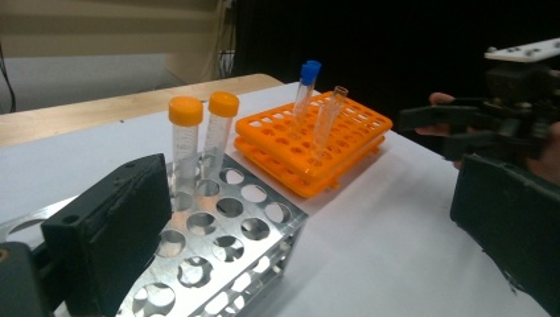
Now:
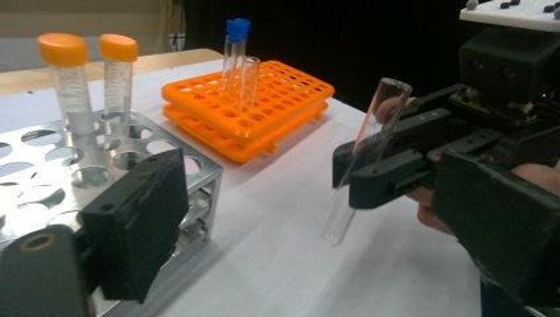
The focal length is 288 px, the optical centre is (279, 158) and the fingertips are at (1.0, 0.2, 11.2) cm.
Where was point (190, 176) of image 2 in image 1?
[280, 223]
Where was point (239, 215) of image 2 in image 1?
[307, 252]
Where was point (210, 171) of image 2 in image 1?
[298, 219]
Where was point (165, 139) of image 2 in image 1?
[255, 184]
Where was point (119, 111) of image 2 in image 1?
[212, 154]
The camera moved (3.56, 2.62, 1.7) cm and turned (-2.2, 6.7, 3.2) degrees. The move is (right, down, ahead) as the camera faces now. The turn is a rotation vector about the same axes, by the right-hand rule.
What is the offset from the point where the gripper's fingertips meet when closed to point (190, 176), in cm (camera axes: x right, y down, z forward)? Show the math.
In image 1: (280, 223)
Lens distortion: small
Corrected for the turn = (280, 223) rotated by (2.2, -6.7, -3.2) degrees = (250, 213)
Shift in x = 250 - 190 = 60 px
Pixels from centre = 250 - 279 = -29 px
Depth = (focal length · move right - pixels from centre · move ahead) / shift = (288 · 3.56 - (-29) · 1.7) / 60 = (1025.28 - (-49.3)) / 60 = 1074.58 / 60 = 17.9 cm
Right of the camera = (x - centre x) · depth / focal length = (190 - 279) · 17.9 / 288 = -5.5 cm
Down from the camera = (y - centre y) · depth / focal length = (176 - 158) · 17.9 / 288 = 1.1 cm
From the fingertips = (right, down, depth) - fingertips = (-5.5, 1.1, 17.9) - (1.0, 0.2, 11.2) = (-6.5, 0.9, 6.7) cm
Would closing now pinch that exact spot? no
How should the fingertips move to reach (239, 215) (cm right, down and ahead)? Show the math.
In image 1: (307, 252)
Lens distortion: small
Corrected for the turn = (307, 252) rotated by (2.2, -6.7, -3.2) degrees = (278, 239)
Shift in x = 278 - 239 = 39 px
Pixels from centre = 278 - 279 = -1 px
Depth = (focal length · move right - pixels from centre · move ahead) / shift = (288 · 3.56 - (-1) · 1.7) / 39 = (1025.28 - (-1.7)) / 39 = 1026.98 / 39 = 26.3 cm
Right of the camera = (x - centre x) · depth / focal length = (239 - 279) · 26.3 / 288 = -3.7 cm
Down from the camera = (y - centre y) · depth / focal length = (215 - 158) · 26.3 / 288 = 5.2 cm
From the fingertips = (right, down, depth) - fingertips = (-3.7, 5.2, 26.3) - (1.0, 0.2, 11.2) = (-4.7, 5.0, 15.1) cm
Would closing now pinch that exact spot? no
